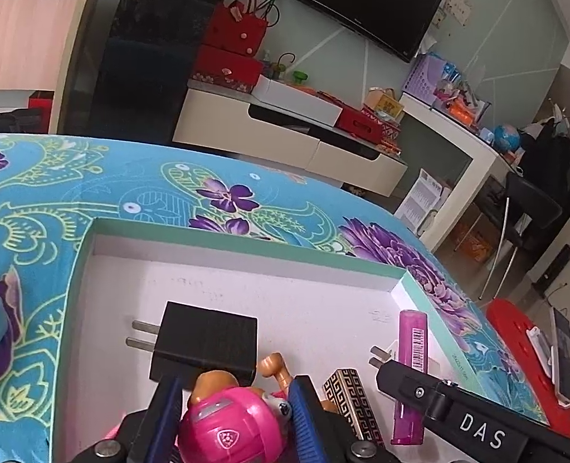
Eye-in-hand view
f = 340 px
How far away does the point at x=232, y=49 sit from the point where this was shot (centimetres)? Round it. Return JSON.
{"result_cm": 133}

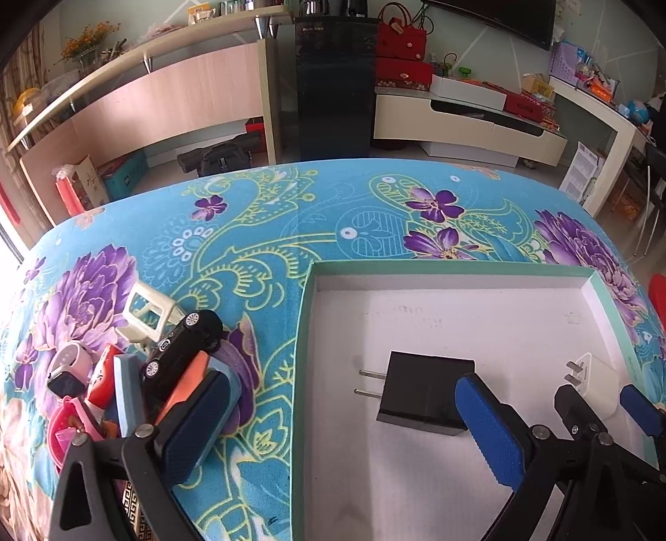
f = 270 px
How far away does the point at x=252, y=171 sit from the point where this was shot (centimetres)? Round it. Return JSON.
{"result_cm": 32}

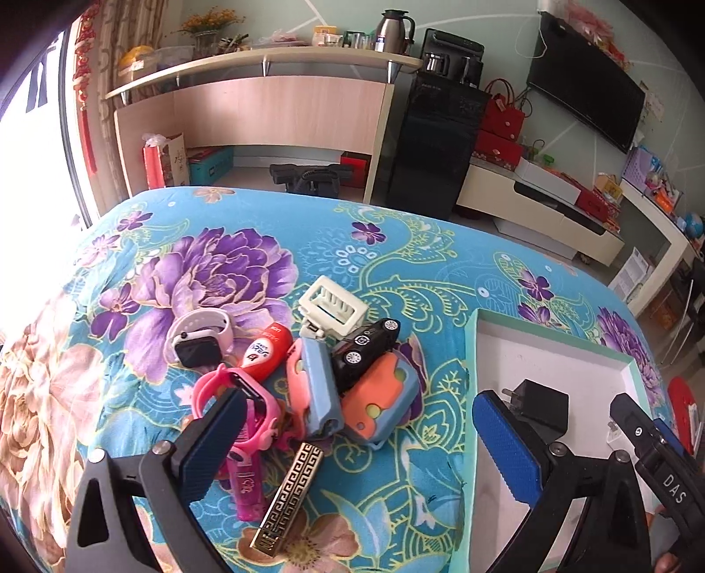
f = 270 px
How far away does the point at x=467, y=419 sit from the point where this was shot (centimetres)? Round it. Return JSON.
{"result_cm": 19}

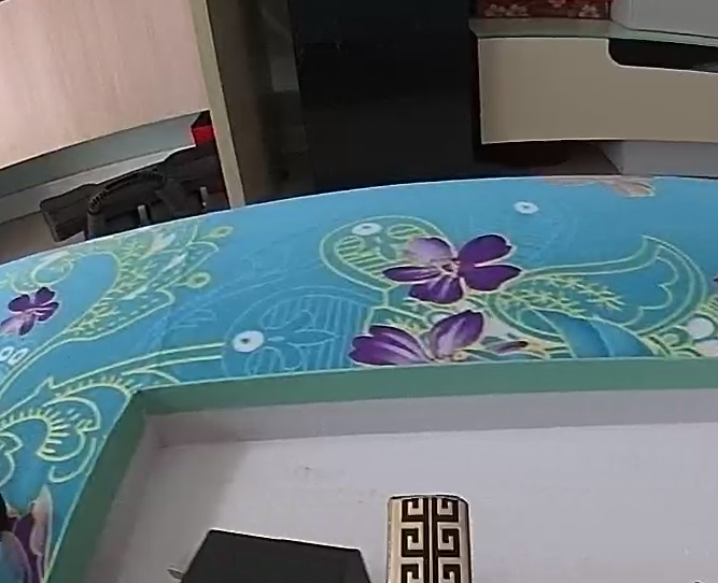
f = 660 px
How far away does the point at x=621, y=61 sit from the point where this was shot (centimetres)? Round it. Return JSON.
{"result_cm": 123}

